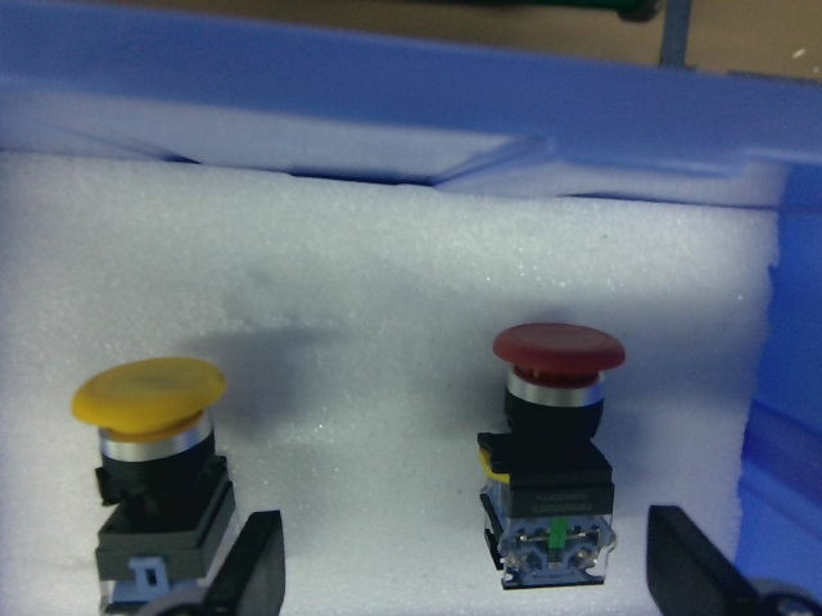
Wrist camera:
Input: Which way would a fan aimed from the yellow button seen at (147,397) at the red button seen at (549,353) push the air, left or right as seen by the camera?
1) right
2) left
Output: 1)
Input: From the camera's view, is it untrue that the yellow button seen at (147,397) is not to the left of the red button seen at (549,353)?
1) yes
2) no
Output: 1)
